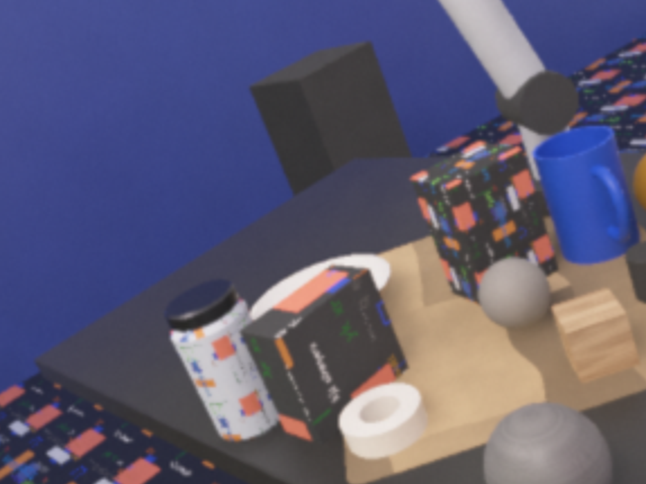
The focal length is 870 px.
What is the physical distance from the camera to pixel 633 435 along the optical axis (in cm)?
52.7

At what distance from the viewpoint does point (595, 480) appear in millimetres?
448

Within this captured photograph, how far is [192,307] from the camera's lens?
2.166 ft

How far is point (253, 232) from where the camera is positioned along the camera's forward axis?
3.849 ft

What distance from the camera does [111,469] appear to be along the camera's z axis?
2.66 metres

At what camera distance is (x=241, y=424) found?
68.0 centimetres

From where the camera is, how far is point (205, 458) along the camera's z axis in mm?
737
